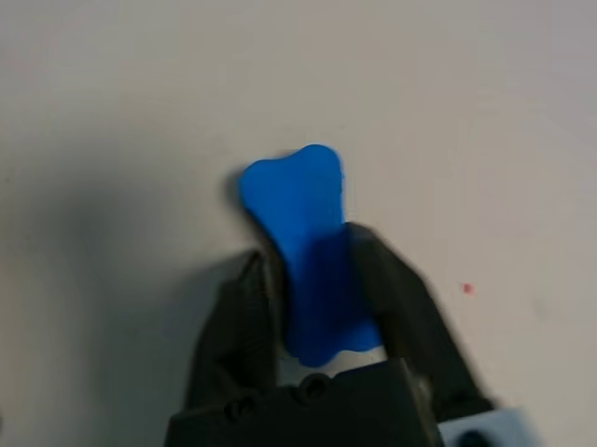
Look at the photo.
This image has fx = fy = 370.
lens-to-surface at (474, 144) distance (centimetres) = 16.3
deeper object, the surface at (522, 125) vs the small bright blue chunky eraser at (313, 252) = surface at (522, 125)
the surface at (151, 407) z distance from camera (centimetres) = 14.6
